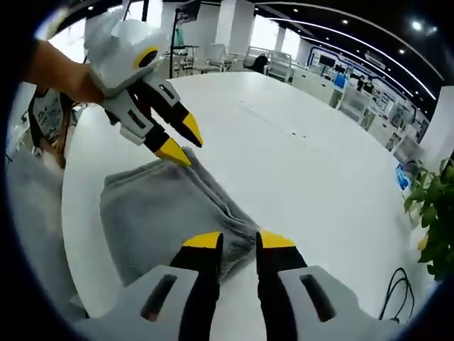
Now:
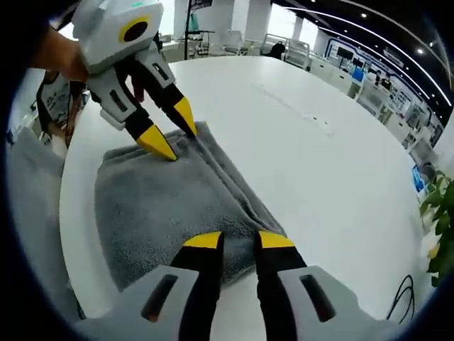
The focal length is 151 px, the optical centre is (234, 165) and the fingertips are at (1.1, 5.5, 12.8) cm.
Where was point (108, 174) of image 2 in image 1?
[111, 197]
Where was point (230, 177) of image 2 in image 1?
[217, 195]
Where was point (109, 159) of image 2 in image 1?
[110, 184]
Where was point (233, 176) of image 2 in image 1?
[219, 194]
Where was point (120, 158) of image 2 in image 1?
[120, 182]
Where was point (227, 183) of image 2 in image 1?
[215, 200]
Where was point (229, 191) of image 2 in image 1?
[218, 207]
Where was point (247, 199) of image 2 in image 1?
[234, 214]
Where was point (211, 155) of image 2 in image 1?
[197, 176]
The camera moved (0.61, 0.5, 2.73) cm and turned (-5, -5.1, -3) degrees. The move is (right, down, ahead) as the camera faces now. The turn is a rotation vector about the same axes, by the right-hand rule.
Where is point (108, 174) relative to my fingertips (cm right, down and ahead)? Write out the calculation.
In image 1: (111, 197)
Lens distortion: significant, but it mostly cancels in the depth
Corrected for the turn = (111, 197) rotated by (5, 5.1, 3) degrees = (132, 176)
Shift in x = 132 - 108 = 24 px
Pixels from centre = 132 - 234 = -102 px
Depth = (focal length · move right - pixels from centre · move ahead) / shift = (151 · 0.61 - (-102) · 2.73) / 24 = (92.11 - (-278.46)) / 24 = 370.57 / 24 = 15.4 cm
Right of the camera ≈ -17.5 cm
Down from the camera ≈ 1.2 cm
From the fingertips = (right, down, depth) - fingertips = (-17.5, 1.2, 15.4) - (1.1, 5.5, 12.8) = (-18.6, -4.3, 2.6) cm
Would closing now pinch that exact spot? no
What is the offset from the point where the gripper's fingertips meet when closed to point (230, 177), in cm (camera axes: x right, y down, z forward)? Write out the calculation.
In image 1: (217, 195)
Lens distortion: small
Corrected for the turn = (217, 195) rotated by (5, 5.1, 3) degrees = (229, 181)
Shift in y = 181 - 177 = 4 px, too small to triangulate
Depth ≈ 16.6 cm
Right of the camera = (x - centre x) · depth / focal length = (230 - 234) · 16.6 / 151 = -0.4 cm
Down from the camera = (y - centre y) · depth / focal length = (177 - 165) · 16.6 / 151 = 1.3 cm
From the fingertips = (right, down, depth) - fingertips = (-0.4, 1.3, 16.6) - (1.1, 5.5, 12.8) = (-1.5, -4.2, 3.8) cm
Would closing now pinch that exact spot? no
